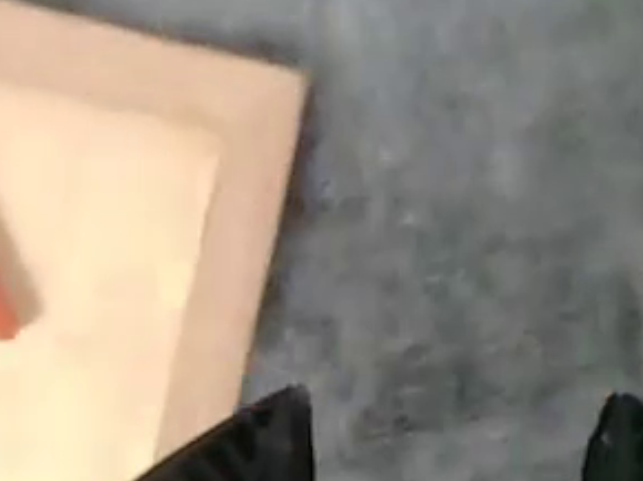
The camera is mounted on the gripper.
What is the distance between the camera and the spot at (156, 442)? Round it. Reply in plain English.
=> 15 centimetres from the camera.
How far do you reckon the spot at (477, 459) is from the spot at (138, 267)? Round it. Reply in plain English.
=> Just about 6 centimetres.
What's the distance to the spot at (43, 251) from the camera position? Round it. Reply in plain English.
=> Roughly 15 centimetres.
